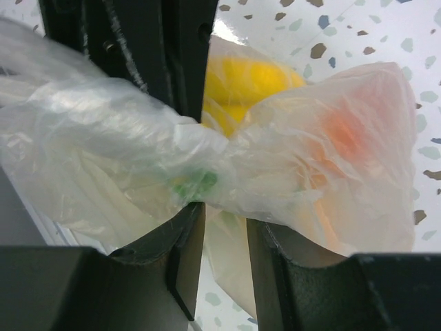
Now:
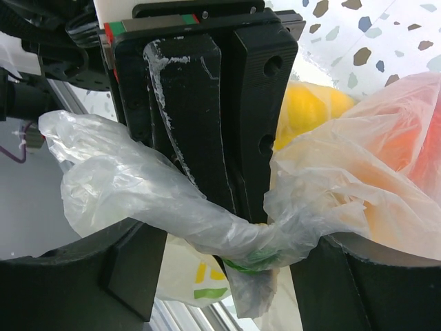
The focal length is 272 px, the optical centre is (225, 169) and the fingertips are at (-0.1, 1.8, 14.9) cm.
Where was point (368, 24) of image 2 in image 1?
[327, 23]
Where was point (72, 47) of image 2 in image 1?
out of view
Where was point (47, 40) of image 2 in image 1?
out of view
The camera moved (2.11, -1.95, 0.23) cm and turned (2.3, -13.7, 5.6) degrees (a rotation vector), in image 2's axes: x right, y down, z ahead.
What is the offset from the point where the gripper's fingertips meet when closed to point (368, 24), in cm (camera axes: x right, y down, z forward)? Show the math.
Same point in image 1: (327, 23)
Lens distortion: small, but the point shifts too little to triangulate reliably
Depth by eye ≈ 26.6 cm
Right of the camera ≈ 14.2 cm
Down from the camera ≈ -14.4 cm
From the fingertips = (right, down, depth) − fingertips = (14.2, -14.4, 26.6) − (-0.1, 1.8, 14.9) = (14.3, -16.2, 11.7) cm
Would the fingertips close on that exact spot? no
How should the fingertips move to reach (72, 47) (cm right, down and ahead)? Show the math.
Same point in image 1: out of view, so can't triangulate
Depth by eye ≈ 18.0 cm
Right of the camera ≈ -10.3 cm
Down from the camera ≈ -8.2 cm
From the fingertips = (right, down, depth) − fingertips = (-10.3, -8.2, 18.0) − (-0.1, 1.8, 14.9) = (-10.2, -10.0, 3.1) cm
Would the fingertips close on that exact spot? no
